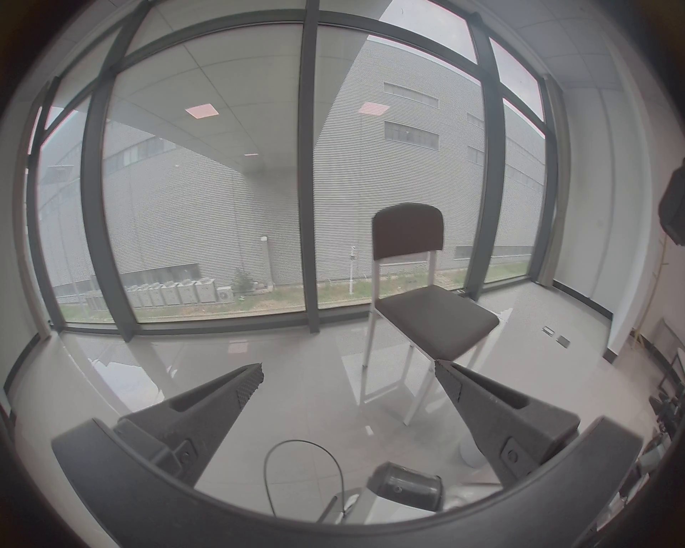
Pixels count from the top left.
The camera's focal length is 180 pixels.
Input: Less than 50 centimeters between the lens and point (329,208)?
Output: nope
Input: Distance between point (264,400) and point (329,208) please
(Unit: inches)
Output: 41.3 inches
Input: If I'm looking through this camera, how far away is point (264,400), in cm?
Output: 69.8 centimeters
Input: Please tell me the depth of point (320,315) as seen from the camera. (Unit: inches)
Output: 47.8 inches
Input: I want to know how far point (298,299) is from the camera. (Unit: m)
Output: 1.204 meters
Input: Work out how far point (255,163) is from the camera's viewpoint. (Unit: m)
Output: 0.778 meters
